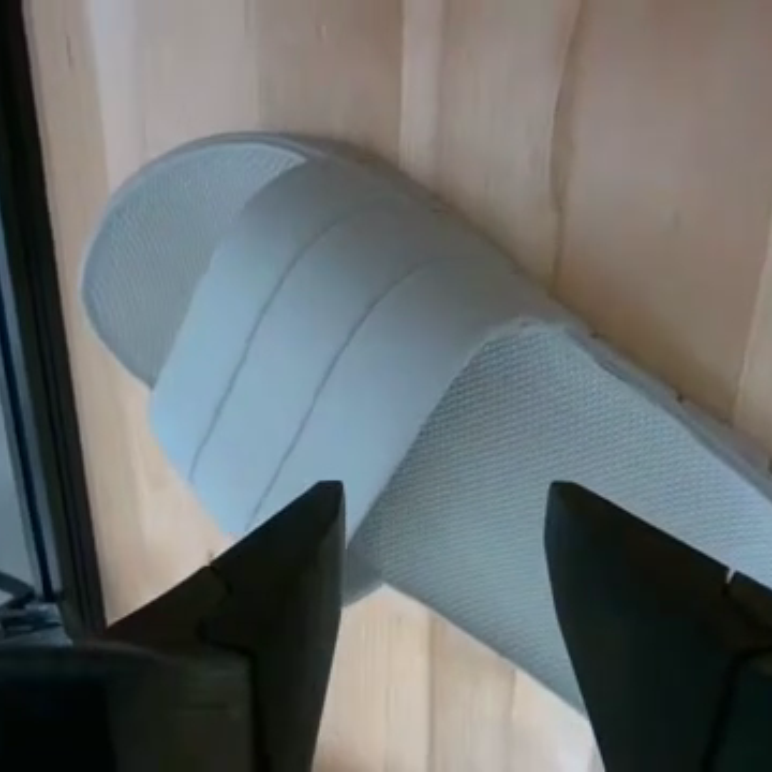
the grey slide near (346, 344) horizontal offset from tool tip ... Left: 20 millimetres
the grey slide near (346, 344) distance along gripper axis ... 53 millimetres
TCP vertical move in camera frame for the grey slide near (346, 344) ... Up
